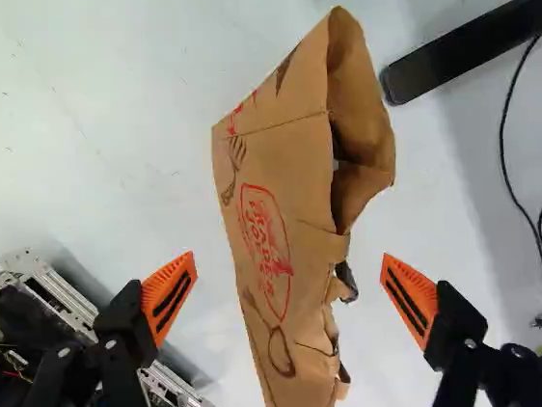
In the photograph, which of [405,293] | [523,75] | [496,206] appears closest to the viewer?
[405,293]

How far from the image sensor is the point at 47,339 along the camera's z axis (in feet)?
1.35

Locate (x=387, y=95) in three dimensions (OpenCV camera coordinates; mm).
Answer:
(209, -193, 403)

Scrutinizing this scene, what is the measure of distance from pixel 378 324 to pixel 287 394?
0.41m

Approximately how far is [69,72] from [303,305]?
53.3 cm

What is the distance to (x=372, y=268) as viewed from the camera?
50.2 cm

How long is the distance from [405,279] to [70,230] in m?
0.61

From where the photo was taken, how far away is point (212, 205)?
472 mm

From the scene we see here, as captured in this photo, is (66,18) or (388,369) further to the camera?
(388,369)

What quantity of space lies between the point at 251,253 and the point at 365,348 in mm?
456

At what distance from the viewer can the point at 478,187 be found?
1.457ft

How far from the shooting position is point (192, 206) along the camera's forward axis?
0.47 metres

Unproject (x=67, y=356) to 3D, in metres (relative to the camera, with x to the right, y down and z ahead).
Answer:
(-0.088, 0.067, 0.102)

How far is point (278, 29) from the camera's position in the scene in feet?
1.26

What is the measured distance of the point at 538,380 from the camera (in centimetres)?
7.6

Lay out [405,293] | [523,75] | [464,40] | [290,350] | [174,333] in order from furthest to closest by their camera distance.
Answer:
1. [174,333]
2. [523,75]
3. [464,40]
4. [290,350]
5. [405,293]

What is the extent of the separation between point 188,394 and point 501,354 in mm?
626

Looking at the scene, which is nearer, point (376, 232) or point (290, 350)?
point (290, 350)

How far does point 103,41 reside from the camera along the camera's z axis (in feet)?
1.32

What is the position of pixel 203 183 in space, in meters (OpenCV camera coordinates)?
(-0.132, -0.038, 0.461)

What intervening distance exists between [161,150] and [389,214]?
1.535 ft

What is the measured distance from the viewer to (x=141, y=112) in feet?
1.41

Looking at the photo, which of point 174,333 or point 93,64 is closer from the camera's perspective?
point 93,64
